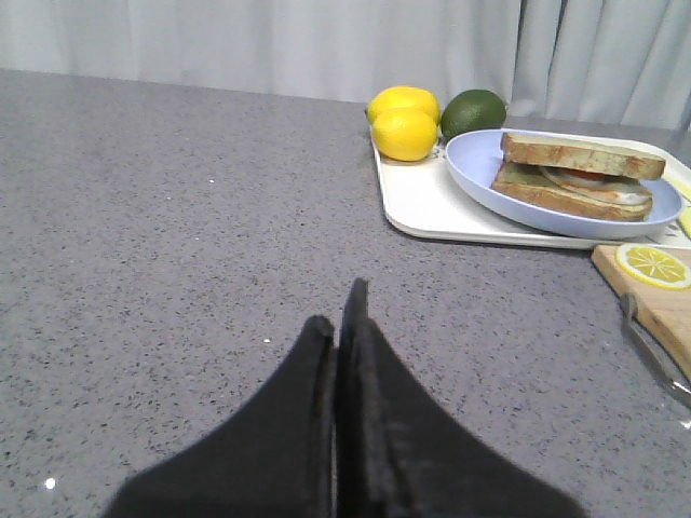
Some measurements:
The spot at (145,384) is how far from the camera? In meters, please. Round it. 0.30 meters
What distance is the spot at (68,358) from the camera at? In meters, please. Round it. 0.31 meters
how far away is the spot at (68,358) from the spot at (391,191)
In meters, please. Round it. 0.32 meters
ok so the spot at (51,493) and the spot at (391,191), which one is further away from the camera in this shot The spot at (391,191)
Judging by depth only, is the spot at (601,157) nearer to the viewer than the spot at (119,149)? Yes
